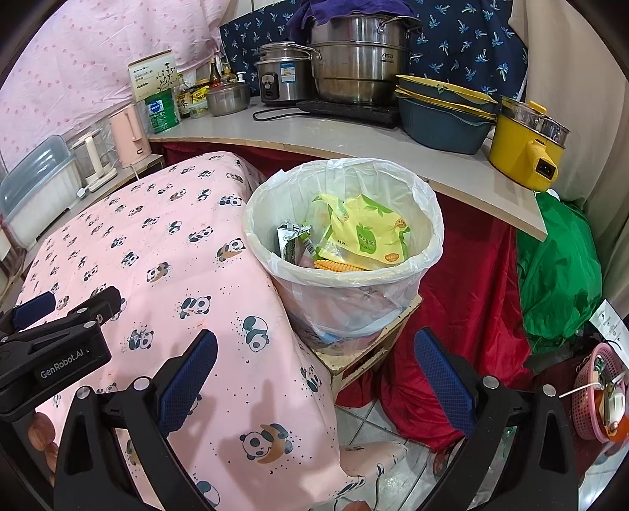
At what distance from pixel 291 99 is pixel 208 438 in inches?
35.53

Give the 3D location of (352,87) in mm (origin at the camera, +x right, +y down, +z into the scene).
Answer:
(91, -442, 486)

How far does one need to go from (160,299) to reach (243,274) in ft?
0.331

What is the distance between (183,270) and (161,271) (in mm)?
37

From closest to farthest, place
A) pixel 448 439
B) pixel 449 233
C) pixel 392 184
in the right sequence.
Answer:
pixel 392 184, pixel 449 233, pixel 448 439

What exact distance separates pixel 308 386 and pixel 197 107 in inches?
43.06

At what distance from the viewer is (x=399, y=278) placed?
0.217 metres

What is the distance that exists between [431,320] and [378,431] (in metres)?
0.487

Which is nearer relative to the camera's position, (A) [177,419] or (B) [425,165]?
(A) [177,419]

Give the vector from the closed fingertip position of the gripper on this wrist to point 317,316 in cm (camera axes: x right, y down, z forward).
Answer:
(0.0, 2.3, 14.5)

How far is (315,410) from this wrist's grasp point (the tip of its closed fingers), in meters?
0.079

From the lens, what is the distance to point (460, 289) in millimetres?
479

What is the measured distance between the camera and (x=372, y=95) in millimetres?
497

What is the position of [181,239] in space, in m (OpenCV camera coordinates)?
(-0.180, -0.033, 0.291)

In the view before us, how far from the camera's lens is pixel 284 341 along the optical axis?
195 millimetres

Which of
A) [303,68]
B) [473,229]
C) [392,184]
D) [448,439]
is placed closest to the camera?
[392,184]

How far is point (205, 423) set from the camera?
0.140 metres

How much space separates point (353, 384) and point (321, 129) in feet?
2.604

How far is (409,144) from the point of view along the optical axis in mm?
429

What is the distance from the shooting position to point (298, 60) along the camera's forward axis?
0.600 meters

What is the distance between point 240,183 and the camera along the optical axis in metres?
0.394

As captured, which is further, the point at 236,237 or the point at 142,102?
the point at 142,102

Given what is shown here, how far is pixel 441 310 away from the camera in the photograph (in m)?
0.538

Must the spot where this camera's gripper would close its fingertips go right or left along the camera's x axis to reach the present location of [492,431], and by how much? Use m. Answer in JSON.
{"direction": "right", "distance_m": 0.047}

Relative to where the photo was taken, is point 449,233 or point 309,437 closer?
point 309,437

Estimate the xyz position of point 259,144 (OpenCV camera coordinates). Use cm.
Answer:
(-12.2, -25.7, 46.9)

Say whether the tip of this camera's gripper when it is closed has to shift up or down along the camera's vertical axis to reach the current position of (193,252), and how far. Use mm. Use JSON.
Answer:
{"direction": "up", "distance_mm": 50}
